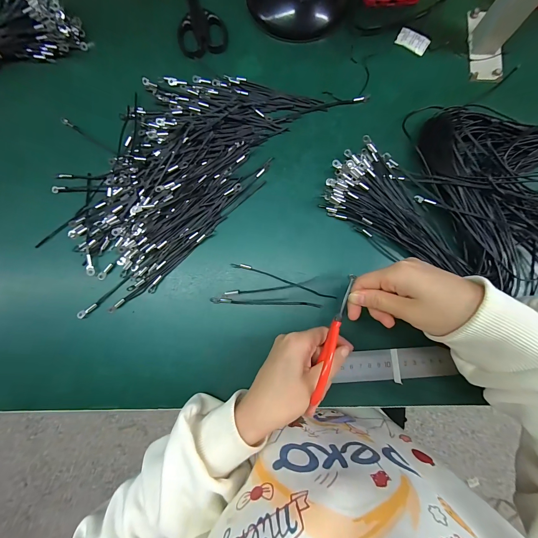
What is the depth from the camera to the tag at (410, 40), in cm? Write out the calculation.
Opposite edges: (398, 33), (427, 48)
Actual size parallel to the image plane: about 4.2 cm
Size in pixels = sqrt((427 - 398)^2 + (48 - 33)^2) = 33 px
Focal length: about 270 px
Depth = focal length * actual size / size in pixels = 270 * 4.2 / 33 = 34.4 cm
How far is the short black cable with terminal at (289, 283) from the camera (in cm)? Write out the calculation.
Opposite edges: (231, 263), (335, 297)
Actual size parallel to the image plane: about 12.7 cm
Size in pixels = sqrt((335 - 231)^2 + (297 - 263)^2) = 109 px
Depth = focal length * actual size / size in pixels = 270 * 12.7 / 109 = 31.5 cm
